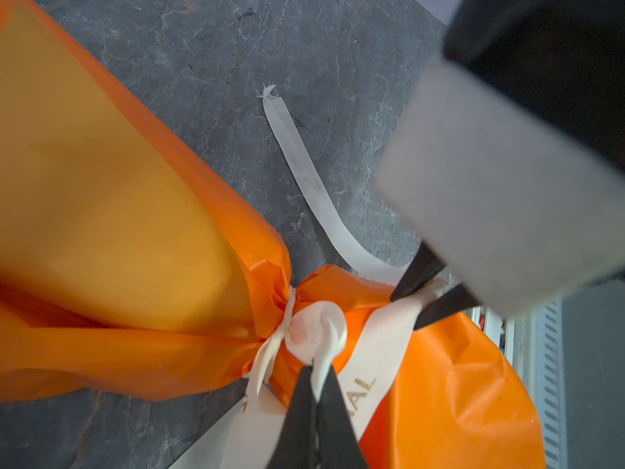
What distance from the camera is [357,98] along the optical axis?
1.041 ft

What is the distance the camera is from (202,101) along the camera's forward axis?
247 millimetres

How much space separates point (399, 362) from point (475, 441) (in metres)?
0.08

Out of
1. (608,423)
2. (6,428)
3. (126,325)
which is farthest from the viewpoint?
(608,423)

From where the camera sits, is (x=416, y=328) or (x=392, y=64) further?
(x=392, y=64)

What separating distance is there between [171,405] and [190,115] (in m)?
0.22

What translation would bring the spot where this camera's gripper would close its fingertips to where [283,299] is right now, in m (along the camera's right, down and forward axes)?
(-0.016, -0.014, 0.061)

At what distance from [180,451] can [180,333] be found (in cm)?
9.3

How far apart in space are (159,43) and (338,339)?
30.1cm

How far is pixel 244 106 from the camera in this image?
26.0 cm

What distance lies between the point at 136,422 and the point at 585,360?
45.7cm

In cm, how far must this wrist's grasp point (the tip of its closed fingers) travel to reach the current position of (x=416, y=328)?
6.1

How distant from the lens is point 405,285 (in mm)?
127

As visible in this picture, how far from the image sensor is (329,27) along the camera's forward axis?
0.34 m

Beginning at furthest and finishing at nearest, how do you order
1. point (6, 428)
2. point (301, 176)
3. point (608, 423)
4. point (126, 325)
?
point (608, 423)
point (301, 176)
point (6, 428)
point (126, 325)

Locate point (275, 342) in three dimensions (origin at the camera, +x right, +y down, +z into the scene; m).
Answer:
(-0.019, 0.052, 0.138)

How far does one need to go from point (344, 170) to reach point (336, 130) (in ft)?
0.16

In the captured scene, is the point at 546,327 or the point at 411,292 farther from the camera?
the point at 546,327

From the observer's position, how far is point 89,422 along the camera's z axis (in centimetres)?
15.9

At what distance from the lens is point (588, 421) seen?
0.29m

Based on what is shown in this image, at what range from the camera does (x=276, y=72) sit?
0.29 m

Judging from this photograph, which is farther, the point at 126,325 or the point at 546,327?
the point at 546,327

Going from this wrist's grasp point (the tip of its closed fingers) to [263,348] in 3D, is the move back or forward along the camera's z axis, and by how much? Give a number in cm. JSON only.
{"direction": "forward", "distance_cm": 4.3}

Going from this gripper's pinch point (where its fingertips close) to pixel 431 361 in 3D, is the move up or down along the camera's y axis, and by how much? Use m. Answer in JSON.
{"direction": "down", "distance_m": 0.020}

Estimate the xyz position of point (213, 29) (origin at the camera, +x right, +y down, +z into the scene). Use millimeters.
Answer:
(-104, -202, 276)

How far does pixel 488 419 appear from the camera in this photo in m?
0.15

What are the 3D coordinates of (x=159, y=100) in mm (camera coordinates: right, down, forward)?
(-136, -112, 233)
